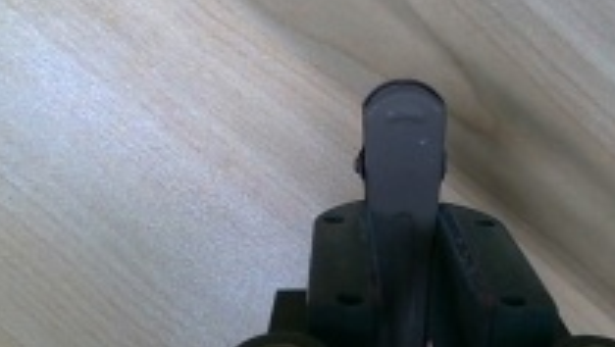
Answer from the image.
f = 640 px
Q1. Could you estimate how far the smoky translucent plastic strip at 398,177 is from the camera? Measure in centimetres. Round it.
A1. 9

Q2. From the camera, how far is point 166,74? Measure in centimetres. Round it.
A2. 14

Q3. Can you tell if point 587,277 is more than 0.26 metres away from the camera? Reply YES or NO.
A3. NO.

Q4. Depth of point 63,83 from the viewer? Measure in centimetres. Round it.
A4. 14

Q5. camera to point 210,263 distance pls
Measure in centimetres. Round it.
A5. 14

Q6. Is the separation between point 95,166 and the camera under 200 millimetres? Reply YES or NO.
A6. YES.

